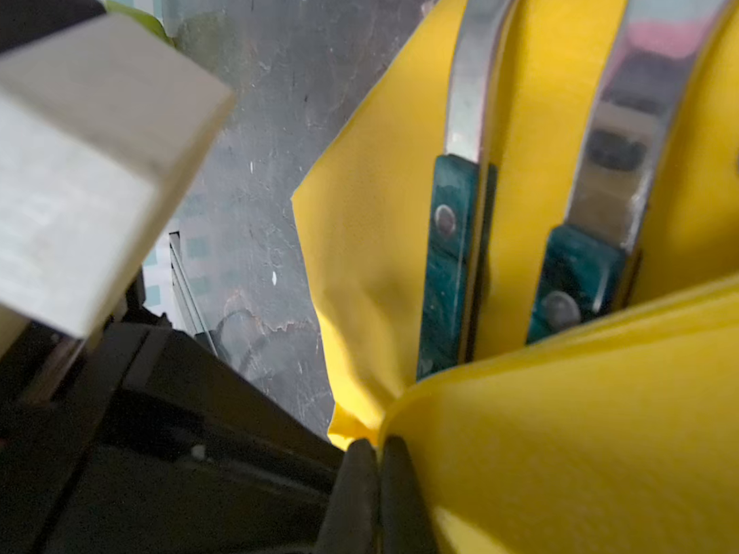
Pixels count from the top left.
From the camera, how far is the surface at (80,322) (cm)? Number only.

5.9

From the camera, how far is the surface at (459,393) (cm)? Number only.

8.3

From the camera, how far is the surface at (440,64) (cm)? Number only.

10.0

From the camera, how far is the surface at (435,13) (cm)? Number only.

9.7

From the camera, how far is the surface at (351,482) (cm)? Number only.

8.5

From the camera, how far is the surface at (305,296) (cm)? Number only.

21.0

